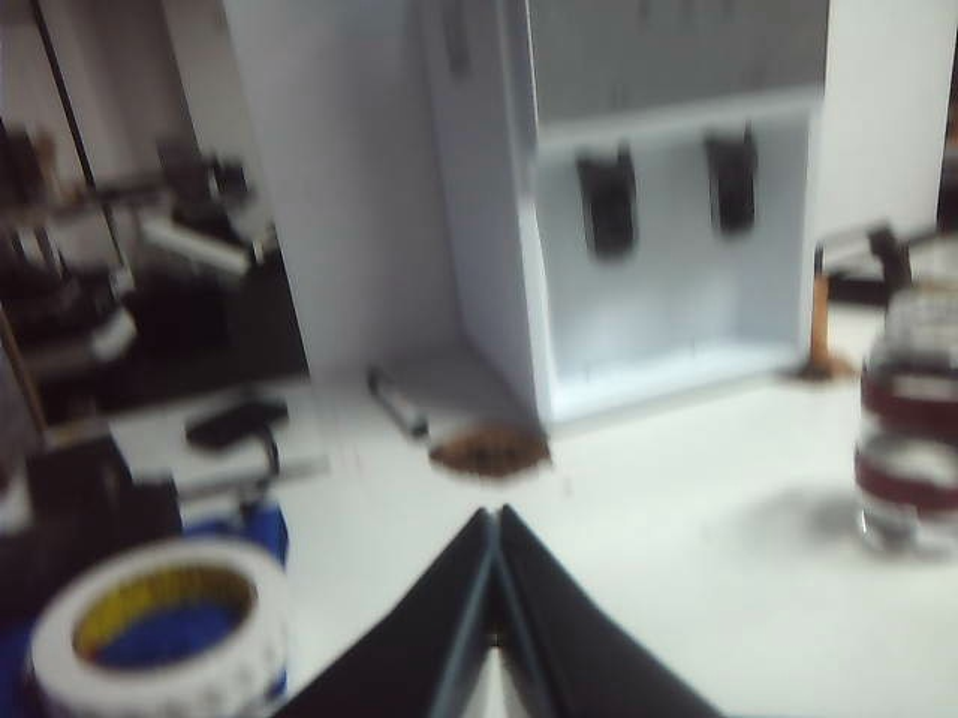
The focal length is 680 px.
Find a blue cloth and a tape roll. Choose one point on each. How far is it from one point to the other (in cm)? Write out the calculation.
Blue cloth: pixel (165, 636), depth ≈ 34.4 cm
Tape roll: pixel (228, 679), depth ≈ 30.2 cm
Difference in the image plane ≈ 4.8 cm
Depth difference = 34.4 - 30.2 = 4.2 cm
Distance = sqrt(difference in the image plane^2 + depth difference^2) = sqrt(4.8^2 + 4.2^2) = 6.4 cm
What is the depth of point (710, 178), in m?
0.513
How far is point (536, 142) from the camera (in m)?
0.442
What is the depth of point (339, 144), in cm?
65.9
